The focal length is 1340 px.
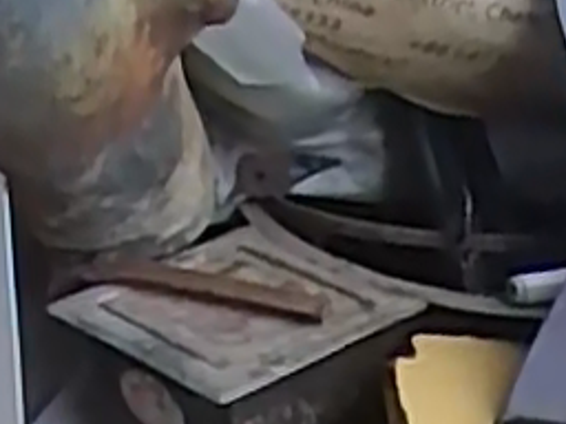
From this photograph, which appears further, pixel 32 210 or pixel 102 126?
pixel 32 210

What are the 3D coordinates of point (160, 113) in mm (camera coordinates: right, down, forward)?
(-57, -46, 619)

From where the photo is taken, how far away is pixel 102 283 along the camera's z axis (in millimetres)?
691

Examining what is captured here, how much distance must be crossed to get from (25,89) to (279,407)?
0.713 feet

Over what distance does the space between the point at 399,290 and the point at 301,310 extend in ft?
0.203

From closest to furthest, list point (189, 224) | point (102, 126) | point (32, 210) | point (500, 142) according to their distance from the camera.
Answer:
point (102, 126), point (32, 210), point (189, 224), point (500, 142)

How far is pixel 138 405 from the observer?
672mm

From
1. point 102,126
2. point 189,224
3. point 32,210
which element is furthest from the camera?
point 189,224

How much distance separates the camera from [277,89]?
0.694 m

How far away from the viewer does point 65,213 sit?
63.9 cm

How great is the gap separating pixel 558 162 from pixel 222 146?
19.5 centimetres

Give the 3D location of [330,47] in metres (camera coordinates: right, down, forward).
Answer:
(0.025, -0.086, 0.699)

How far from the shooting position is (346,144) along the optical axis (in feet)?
2.574

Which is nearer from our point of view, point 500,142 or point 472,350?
point 472,350

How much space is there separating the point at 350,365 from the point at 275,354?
53 millimetres

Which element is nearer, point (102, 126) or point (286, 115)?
point (102, 126)

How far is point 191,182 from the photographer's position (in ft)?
2.258

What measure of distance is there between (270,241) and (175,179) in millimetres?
97

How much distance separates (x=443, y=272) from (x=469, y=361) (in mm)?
51

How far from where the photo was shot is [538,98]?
75.3cm

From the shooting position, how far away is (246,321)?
26.00 inches

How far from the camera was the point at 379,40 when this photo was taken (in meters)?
0.698

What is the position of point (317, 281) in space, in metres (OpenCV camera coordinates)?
(0.018, 0.036, 0.704)
